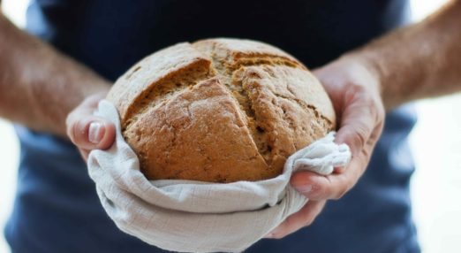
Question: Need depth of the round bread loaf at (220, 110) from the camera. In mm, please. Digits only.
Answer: 691

